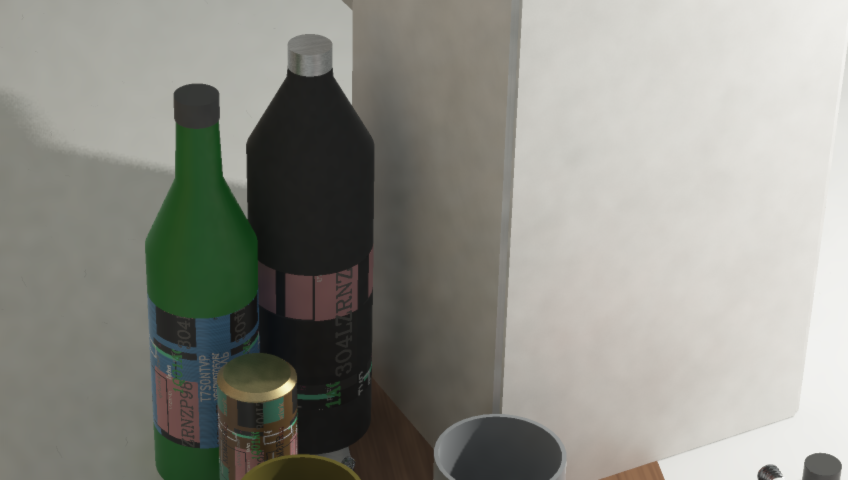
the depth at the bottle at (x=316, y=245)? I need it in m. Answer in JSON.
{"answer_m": 1.6}
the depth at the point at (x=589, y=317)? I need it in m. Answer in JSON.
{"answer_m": 1.6}
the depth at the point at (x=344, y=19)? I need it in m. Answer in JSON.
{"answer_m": 2.3}
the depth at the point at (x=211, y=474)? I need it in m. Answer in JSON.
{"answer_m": 1.7}
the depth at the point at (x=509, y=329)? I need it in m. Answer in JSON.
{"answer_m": 1.6}
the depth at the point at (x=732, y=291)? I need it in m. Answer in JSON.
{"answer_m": 1.7}
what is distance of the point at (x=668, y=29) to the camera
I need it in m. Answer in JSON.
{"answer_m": 1.5}
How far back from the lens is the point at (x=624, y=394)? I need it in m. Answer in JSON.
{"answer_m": 1.7}
